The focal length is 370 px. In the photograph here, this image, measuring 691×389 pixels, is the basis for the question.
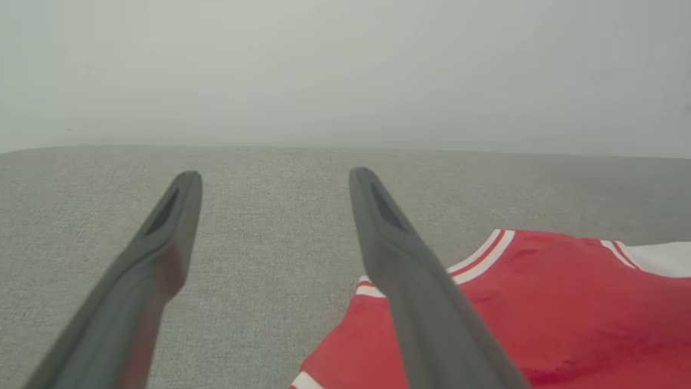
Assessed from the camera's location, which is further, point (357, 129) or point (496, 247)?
point (357, 129)

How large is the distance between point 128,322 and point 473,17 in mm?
622

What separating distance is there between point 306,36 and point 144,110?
294 mm

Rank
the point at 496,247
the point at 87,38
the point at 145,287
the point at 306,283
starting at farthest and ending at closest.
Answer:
1. the point at 87,38
2. the point at 496,247
3. the point at 306,283
4. the point at 145,287

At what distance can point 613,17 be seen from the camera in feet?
1.959

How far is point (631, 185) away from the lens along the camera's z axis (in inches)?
18.31

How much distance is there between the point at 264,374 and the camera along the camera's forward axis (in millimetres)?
226

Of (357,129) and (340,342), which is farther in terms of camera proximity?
(357,129)

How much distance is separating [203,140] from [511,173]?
0.468m

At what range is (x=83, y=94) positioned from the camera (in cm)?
53.5

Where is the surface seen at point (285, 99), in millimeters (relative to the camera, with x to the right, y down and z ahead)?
(-99, -156, 592)

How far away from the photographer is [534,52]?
61.0cm

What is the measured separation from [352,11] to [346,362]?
0.474 metres

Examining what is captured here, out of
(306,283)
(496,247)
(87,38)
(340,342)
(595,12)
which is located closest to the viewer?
(340,342)

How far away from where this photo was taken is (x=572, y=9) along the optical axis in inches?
22.83

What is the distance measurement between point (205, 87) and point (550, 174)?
49.4 centimetres

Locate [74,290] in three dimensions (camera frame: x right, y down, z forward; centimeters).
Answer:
(-19.4, 7.0, 24.6)

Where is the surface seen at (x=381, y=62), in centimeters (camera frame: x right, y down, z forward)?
(5.7, -20.9, 58.0)

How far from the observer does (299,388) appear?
0.717 ft

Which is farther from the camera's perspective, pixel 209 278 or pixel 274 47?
pixel 274 47

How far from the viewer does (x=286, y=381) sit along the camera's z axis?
0.738 feet

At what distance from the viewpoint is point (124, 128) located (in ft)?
1.903

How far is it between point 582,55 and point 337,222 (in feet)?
1.795
